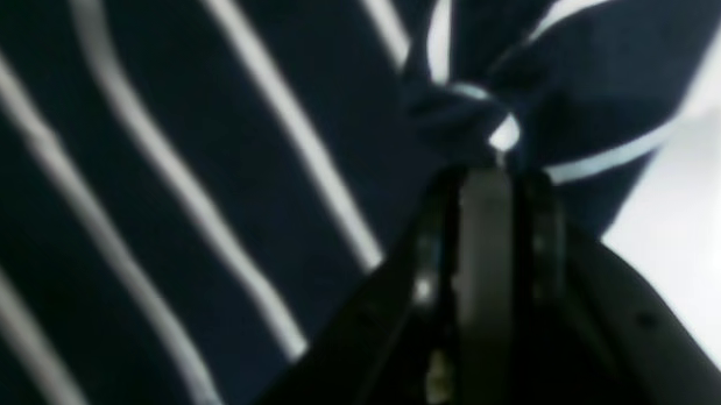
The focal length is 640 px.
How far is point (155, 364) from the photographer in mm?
163

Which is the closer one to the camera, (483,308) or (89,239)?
(483,308)

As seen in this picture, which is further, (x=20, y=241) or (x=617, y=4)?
(x=20, y=241)

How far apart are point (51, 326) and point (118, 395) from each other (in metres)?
0.02

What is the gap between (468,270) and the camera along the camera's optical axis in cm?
9.1

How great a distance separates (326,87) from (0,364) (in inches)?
4.20

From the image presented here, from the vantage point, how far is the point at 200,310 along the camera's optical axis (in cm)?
15.7

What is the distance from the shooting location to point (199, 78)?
142 mm

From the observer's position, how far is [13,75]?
0.15 metres

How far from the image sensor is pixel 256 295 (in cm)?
15.2

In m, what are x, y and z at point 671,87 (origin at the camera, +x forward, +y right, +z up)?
(0.119, 0.061, 0.023)

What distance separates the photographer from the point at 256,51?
0.14 m

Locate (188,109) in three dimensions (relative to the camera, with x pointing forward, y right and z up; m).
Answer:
(0.145, -0.034, 0.018)

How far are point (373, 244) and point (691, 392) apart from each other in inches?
3.38

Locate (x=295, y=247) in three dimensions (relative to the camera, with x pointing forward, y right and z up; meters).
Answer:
(0.146, -0.013, -0.010)

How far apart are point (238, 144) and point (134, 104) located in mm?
22

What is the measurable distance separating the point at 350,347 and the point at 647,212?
87 millimetres

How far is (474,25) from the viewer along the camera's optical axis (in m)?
0.12

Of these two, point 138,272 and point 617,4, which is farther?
point 138,272

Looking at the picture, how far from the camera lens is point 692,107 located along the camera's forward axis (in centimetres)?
12.4

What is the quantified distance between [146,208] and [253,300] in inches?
1.18
